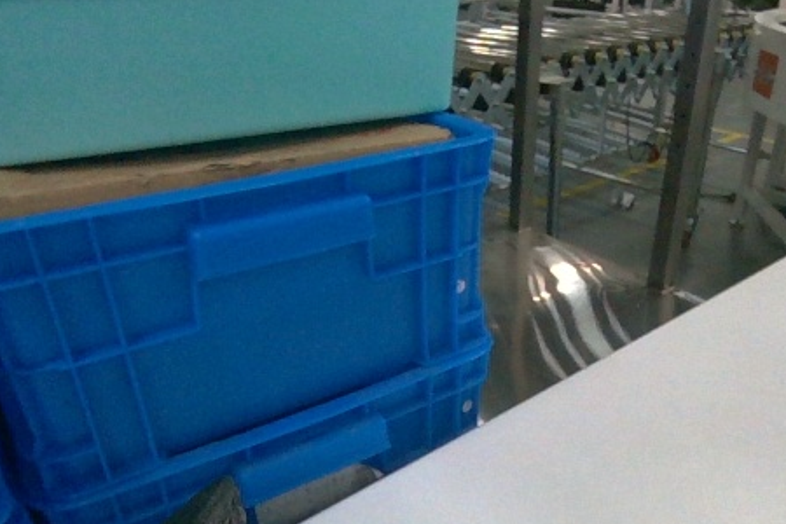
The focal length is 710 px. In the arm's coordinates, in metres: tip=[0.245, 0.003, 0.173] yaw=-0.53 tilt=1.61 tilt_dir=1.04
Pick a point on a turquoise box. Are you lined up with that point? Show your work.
Turquoise box: pixel (186, 30)
Where the gripper would land, going straight down: below the picture
Offset right in the picture ≈ -0.171 m
Offset up in the picture ≈ 0.357 m
Picture right, in the arm's axes = (cos(yaw), sin(yaw)) = (cos(-0.53), sin(-0.53)) = (0.863, -0.506)
Picture up, in the arm's axes = (-sin(yaw), cos(yaw)) = (0.506, 0.863)
Move = offset right × picture right + offset up × picture up = -0.171 × (0.863, -0.506) + 0.357 × (0.506, 0.863) = (0.033, 0.395) m
New position = tip + move = (0.245, 0.003) + (0.033, 0.395) = (0.278, 0.398) m
Distance to move = √(0.033² + 0.395²) = 0.396 m
Lined up (within 0.02 m)? 0.396 ≥ 0.02, so no
